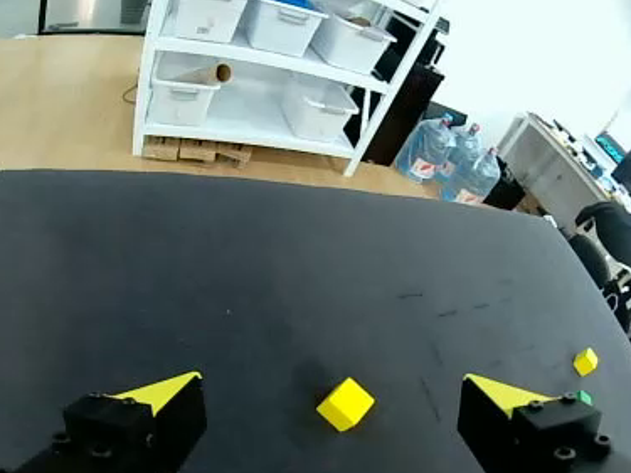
Prompt: Is the surface at column 78, row 36 less than 90 centimetres from the camera?
Response: no

Prompt: Is the surface at column 185, row 182 less than 20 centimetres from the camera?
Response: no

Prompt: Is the surface at column 534, row 372 less than 70 centimetres from the camera?
Response: yes

Prompt: Is the surface at column 312, row 113 less than 300 centimetres from the camera?
Response: yes

Prompt: Is the surface at column 367, row 111 less than 80 centimetres from the camera?
Response: no

